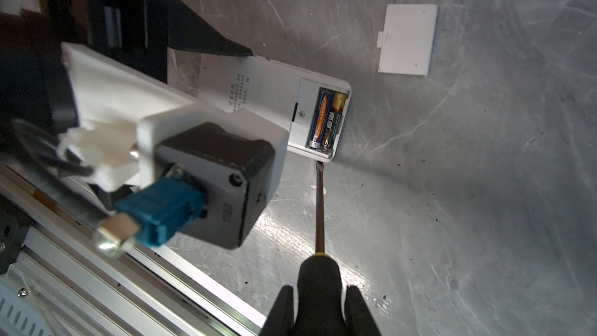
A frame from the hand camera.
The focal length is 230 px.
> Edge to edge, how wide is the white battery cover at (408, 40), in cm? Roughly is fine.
4cm
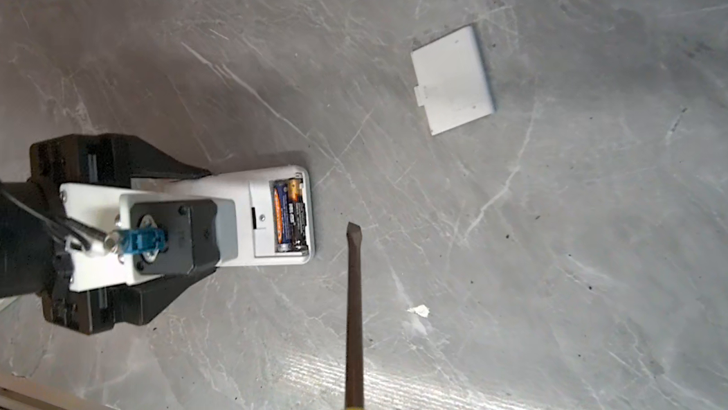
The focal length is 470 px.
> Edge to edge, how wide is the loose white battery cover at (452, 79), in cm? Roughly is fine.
4cm
